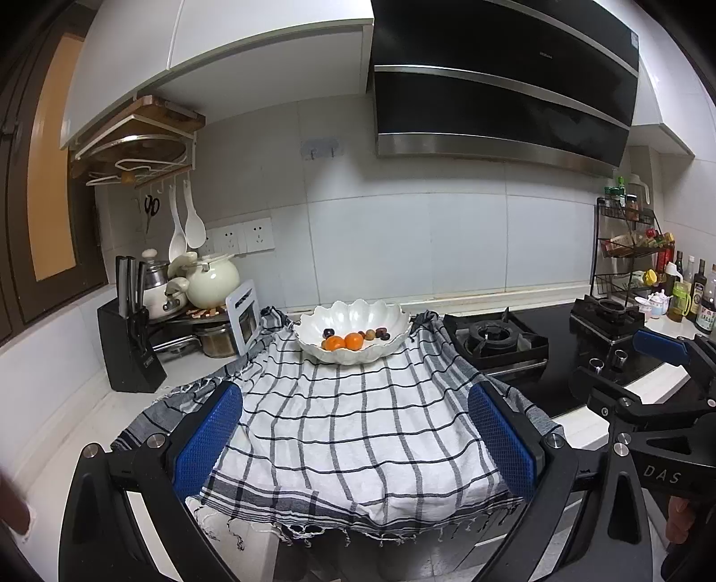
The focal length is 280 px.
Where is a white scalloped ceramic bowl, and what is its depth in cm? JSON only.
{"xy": [361, 316], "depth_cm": 77.0}
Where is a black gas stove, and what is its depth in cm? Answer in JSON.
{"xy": [573, 344], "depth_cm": 52.6}
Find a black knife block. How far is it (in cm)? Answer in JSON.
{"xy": [133, 364], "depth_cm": 47.6}
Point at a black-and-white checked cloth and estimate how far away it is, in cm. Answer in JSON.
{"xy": [376, 449], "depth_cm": 36.7}
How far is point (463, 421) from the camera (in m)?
0.38
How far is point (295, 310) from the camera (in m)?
0.82
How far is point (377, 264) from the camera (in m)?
0.77
